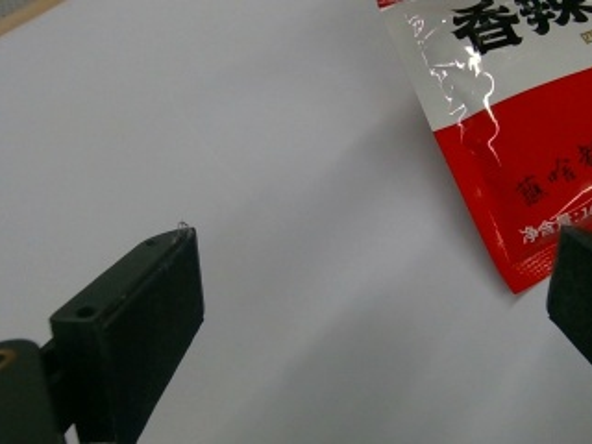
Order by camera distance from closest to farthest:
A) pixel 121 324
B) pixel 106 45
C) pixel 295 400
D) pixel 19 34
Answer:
pixel 121 324, pixel 295 400, pixel 106 45, pixel 19 34

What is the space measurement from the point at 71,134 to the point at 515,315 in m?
0.249

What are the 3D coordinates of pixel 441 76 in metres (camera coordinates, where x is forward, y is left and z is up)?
(0.154, -0.057, 0.058)

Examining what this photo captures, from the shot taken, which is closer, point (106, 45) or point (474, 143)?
point (474, 143)

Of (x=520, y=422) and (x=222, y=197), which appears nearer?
(x=520, y=422)

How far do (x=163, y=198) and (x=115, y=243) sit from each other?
0.030 meters

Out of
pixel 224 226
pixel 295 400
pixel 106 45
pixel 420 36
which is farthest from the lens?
pixel 106 45

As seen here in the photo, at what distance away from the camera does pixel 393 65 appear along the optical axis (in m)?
0.214

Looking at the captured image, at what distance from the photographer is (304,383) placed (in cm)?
13.9

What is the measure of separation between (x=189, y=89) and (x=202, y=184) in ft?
0.246

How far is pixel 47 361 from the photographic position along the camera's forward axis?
0.064m

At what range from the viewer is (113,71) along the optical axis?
271mm

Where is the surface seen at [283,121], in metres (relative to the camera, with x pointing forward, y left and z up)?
(0.210, 0.006, 0.052)

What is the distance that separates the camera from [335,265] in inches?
6.31

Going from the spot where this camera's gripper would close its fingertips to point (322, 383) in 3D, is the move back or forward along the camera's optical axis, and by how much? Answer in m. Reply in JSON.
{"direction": "forward", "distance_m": 0.026}

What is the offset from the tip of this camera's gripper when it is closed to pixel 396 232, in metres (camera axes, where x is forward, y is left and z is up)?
(0.049, -0.021, 0.003)

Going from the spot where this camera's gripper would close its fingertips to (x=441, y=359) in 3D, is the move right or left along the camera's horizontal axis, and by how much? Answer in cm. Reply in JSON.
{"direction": "right", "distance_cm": 3.0}

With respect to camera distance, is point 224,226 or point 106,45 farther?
point 106,45

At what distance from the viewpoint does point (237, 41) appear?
25.8 cm

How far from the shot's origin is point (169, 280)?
0.081m

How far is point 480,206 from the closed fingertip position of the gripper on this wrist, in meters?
0.057

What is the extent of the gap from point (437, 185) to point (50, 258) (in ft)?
0.591

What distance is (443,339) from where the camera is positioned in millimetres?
135

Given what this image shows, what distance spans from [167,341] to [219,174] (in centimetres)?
12.9

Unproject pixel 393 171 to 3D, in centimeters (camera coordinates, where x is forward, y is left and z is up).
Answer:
(17.8, -4.4, 2.3)

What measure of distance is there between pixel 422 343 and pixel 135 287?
0.332 ft

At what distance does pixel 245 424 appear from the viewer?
0.137 m
